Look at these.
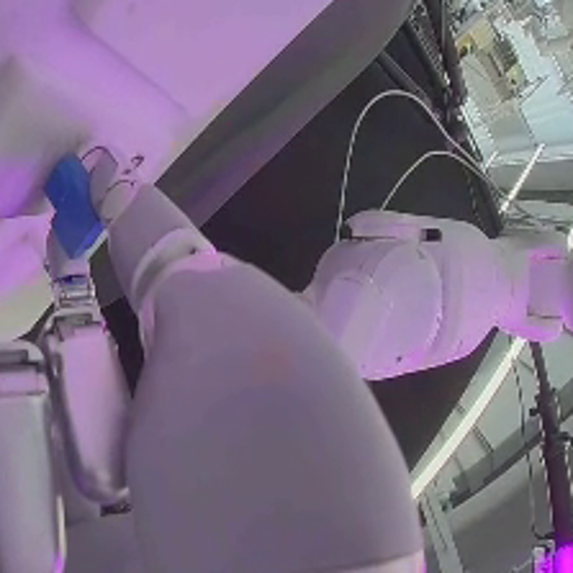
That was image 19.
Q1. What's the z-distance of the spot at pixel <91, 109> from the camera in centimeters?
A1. 10.1 cm.

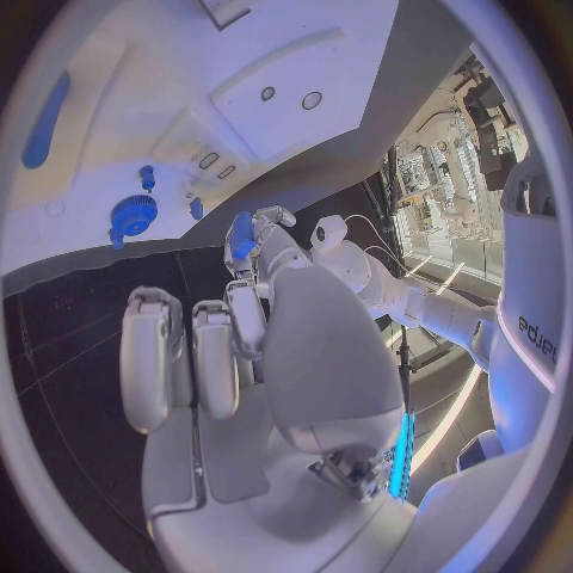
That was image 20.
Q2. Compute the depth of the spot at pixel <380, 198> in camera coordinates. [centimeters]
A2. Around 61.7 cm.

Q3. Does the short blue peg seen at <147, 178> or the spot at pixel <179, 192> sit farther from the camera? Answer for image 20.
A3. The more distant is the spot at pixel <179, 192>.

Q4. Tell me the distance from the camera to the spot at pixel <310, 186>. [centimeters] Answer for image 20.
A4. Looks like 39.3 cm.

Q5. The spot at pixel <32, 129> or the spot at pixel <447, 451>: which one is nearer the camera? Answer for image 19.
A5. The spot at pixel <32, 129>, I think.

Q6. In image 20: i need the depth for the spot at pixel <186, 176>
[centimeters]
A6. Close to 15.7 cm.

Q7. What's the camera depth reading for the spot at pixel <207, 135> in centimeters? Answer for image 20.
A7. The camera is 11.5 cm from the spot at pixel <207, 135>.

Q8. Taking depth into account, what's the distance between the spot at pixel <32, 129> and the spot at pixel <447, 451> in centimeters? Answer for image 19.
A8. Approximately 267.3 cm.

